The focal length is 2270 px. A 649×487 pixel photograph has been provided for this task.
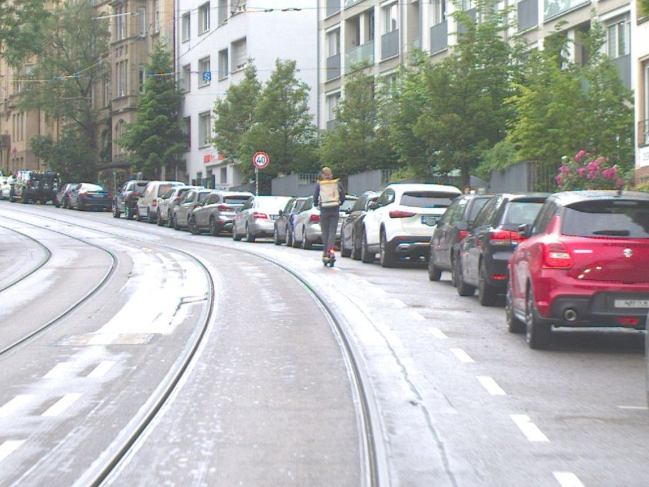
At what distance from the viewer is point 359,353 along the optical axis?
20252 mm

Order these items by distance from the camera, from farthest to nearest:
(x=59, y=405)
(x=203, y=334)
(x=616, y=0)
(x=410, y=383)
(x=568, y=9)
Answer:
(x=568, y=9) → (x=616, y=0) → (x=203, y=334) → (x=410, y=383) → (x=59, y=405)

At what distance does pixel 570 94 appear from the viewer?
194 feet

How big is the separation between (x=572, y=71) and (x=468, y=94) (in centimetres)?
611

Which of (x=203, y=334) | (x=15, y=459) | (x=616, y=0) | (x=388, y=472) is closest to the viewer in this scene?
(x=388, y=472)

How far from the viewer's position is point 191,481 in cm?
1171

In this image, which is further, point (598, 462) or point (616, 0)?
point (616, 0)

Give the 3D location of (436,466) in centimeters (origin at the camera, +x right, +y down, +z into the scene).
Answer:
(60, 117, 1213)

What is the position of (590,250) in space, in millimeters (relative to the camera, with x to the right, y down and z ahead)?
(2452, 61, 20952)

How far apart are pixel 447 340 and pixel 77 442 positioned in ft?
30.8

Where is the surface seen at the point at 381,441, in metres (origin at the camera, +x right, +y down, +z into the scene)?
(0.33, 1.15, 13.31)

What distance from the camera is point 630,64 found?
2281 inches

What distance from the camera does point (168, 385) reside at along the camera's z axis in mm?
17530

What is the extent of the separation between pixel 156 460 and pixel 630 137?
46202 millimetres

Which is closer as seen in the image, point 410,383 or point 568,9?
point 410,383

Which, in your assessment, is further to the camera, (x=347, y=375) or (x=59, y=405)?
(x=347, y=375)

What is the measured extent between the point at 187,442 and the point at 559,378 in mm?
5799

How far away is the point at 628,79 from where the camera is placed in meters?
57.5

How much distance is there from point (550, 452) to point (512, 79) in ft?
169

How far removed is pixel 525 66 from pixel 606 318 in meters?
44.2

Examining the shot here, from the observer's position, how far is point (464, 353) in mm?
20620

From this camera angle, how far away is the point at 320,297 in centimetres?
3034

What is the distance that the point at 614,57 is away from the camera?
58.2 metres
